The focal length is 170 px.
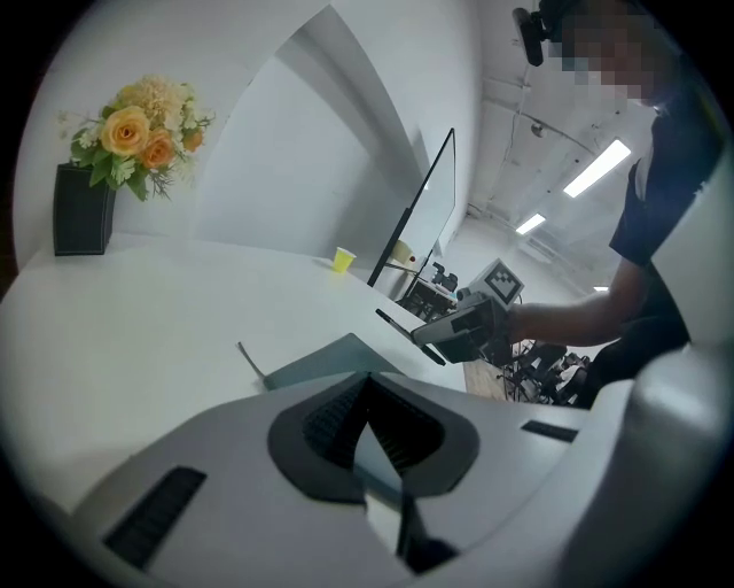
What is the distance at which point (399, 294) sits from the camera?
326.9cm

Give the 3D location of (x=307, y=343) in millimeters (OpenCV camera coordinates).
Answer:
(-78, 73, 218)

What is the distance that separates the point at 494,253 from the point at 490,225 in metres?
0.798

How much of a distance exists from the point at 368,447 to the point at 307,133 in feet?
2.720

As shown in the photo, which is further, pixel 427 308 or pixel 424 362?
pixel 427 308

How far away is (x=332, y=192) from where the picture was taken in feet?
2.480

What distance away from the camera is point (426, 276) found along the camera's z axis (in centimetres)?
255.6

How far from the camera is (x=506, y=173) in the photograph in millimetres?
2340

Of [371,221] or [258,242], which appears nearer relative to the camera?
[258,242]

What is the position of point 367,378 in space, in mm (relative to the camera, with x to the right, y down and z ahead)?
(1, 56, 102)

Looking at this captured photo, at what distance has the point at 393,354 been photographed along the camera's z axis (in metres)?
0.297

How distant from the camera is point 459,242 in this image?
4500 mm

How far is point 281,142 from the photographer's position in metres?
0.445

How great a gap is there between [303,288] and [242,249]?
200 mm

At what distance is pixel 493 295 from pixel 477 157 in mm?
3602

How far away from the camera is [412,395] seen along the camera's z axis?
7.6cm

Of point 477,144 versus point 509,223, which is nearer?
point 477,144

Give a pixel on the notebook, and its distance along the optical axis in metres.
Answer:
[312,360], 0.188 metres
